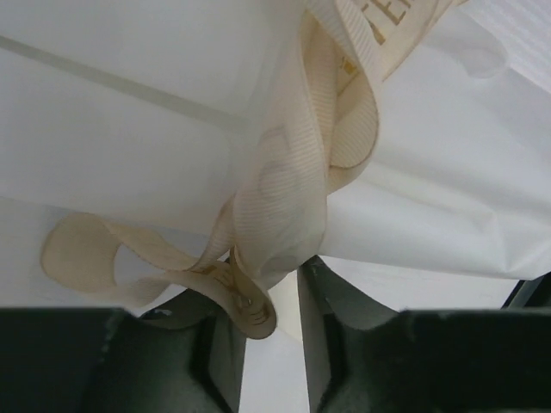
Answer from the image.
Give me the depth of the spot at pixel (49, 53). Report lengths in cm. That's 11.5 cm.
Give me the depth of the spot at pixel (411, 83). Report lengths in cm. That's 15.7 cm.
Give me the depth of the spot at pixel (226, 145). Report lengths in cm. That's 14.0 cm.
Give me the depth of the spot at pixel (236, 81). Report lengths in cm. That's 13.4 cm.
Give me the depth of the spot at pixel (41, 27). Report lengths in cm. That's 11.1 cm.
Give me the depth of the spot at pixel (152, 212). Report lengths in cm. That's 14.2 cm.
